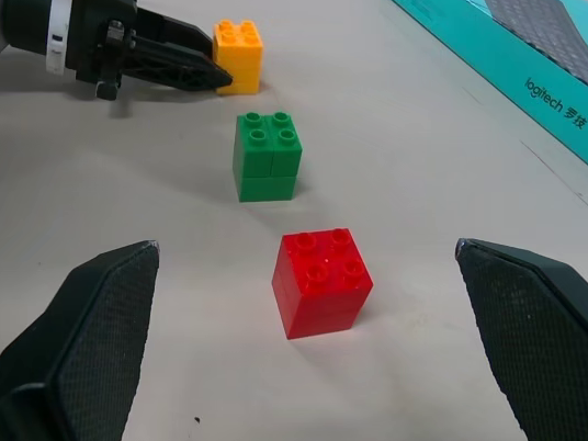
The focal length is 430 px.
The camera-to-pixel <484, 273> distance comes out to 9.3 centimeters.
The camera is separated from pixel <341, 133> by 29.6 centimeters.
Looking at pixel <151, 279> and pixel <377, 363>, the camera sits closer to pixel <151, 279>.
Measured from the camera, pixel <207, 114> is 28.3 centimeters away.
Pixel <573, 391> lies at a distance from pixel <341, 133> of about 24.4 centimeters.
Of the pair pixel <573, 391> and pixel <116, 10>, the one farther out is pixel <116, 10>.
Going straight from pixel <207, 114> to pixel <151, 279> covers 20.8 centimeters.
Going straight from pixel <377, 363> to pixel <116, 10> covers 23.3 centimeters.
